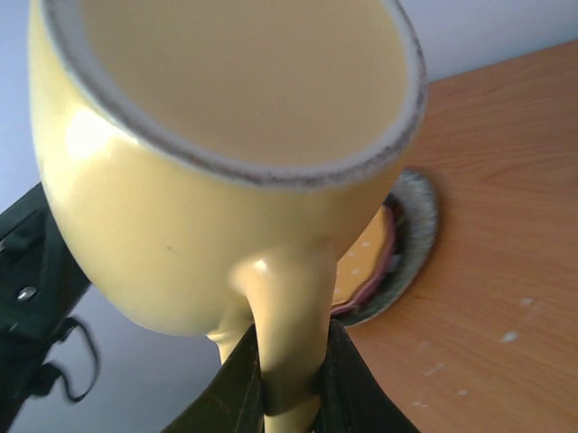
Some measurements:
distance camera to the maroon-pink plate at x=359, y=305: 47.1 centimeters.
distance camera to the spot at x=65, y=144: 6.8 centimeters.
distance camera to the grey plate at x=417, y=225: 47.7 centimeters.
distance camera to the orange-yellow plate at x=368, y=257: 47.8 centimeters.
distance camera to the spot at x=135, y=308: 9.3 centimeters.
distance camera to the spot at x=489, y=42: 53.0 centimeters.
